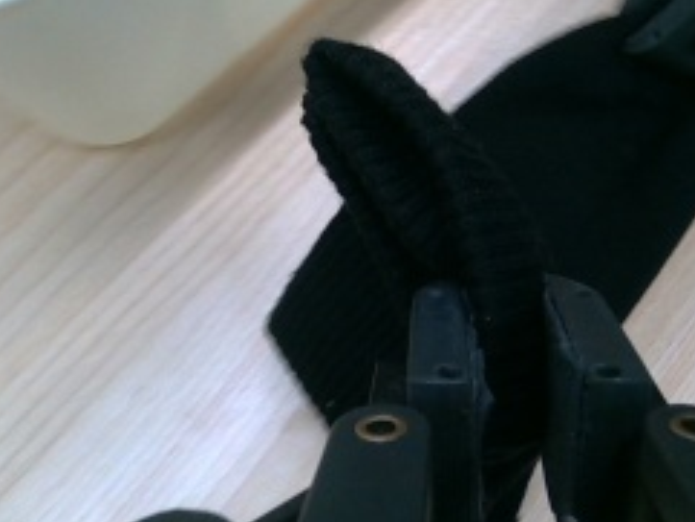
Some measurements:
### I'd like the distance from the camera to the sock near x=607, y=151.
About 0.198 m.

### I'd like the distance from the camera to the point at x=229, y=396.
About 0.188 m.

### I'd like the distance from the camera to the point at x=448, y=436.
About 0.077 m.

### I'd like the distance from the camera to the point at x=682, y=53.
About 0.186 m.

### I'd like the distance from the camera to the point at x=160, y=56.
About 0.181 m.

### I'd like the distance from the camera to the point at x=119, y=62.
About 0.173 m.

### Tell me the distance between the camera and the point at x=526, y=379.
About 0.094 m.

